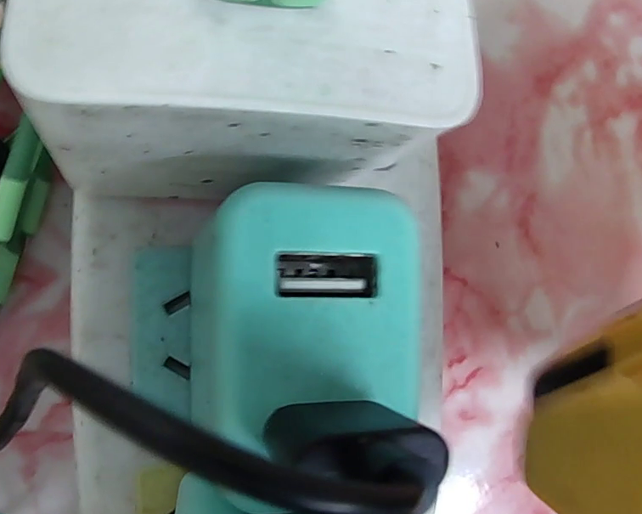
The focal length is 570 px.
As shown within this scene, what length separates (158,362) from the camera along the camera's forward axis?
0.102 m

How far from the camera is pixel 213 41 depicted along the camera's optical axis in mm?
54

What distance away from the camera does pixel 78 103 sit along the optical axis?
0.051 m

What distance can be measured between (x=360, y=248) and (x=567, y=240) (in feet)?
0.430

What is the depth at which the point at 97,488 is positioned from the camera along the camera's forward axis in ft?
0.321

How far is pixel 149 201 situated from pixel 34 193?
0.037 m

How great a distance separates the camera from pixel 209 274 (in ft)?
0.226

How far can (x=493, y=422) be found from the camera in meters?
0.159

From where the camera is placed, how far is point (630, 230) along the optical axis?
18.4 centimetres

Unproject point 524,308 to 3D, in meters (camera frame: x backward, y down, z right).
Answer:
(-0.166, 0.015, 0.062)

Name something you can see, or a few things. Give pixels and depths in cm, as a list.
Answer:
- white adapter [237, 40]: 5.5 cm
- socket [100, 305]: 10.1 cm
- teal USB adapter [311, 338]: 6.4 cm

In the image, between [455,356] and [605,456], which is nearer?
[605,456]

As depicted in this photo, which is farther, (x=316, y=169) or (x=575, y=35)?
(x=575, y=35)

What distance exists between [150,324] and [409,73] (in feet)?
0.219

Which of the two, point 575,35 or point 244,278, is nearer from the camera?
point 244,278

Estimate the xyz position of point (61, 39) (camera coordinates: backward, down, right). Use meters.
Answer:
(-0.049, -0.022, -0.025)

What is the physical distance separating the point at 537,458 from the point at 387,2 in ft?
0.264

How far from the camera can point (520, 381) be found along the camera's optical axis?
163 mm
